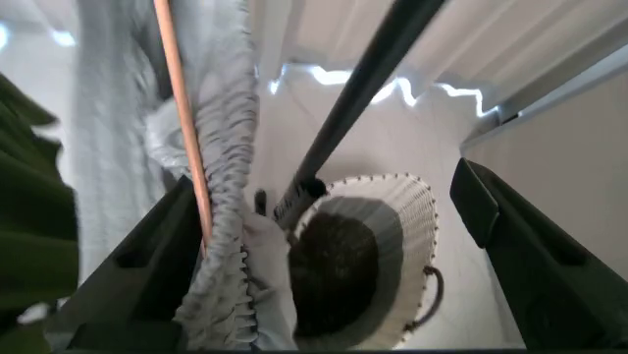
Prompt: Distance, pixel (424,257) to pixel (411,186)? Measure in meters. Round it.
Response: about 0.18 m

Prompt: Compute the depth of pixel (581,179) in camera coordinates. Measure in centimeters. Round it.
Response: about 97 cm

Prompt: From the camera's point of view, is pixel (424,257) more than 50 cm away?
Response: yes

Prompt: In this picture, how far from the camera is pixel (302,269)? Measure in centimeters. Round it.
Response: about 103 cm

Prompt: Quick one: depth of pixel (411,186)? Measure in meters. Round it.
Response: about 0.81 m

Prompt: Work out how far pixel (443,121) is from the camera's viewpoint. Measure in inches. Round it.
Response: about 57 in

